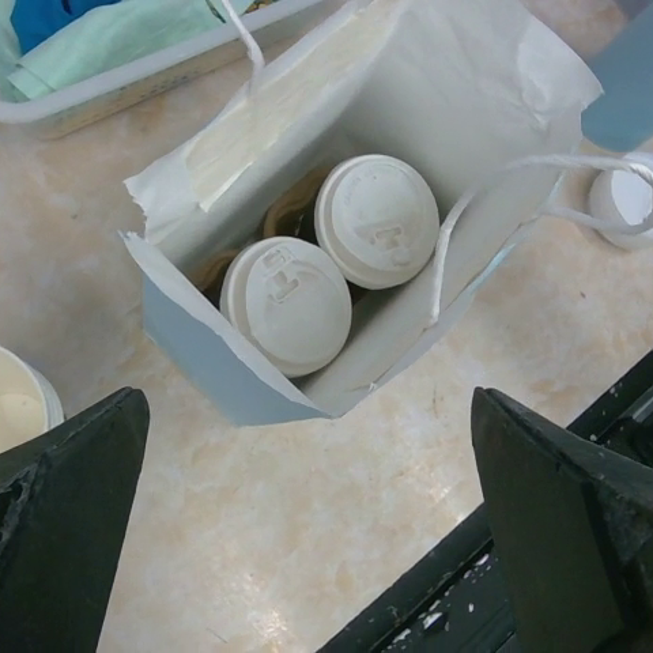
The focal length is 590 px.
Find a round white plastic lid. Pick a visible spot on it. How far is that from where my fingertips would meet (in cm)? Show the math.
Where the fingertips would meet: at (307, 403), depth ~ 14.9 cm
Round white plastic lid: at (376, 210), depth ~ 38.9 cm
Forward = object depth - fingertip depth = 38.9 - 14.9 = 24.0 cm
Right of the fingertips ~ 4.5 cm
Down from the fingertips ~ -9.6 cm
Total distance = sqrt(forward**2 + right**2 + down**2) = sqrt(24.0**2 + 4.5**2 + (-9.6)**2) = 26.2 cm
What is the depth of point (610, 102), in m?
0.588
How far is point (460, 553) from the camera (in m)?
0.500
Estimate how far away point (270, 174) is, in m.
0.347
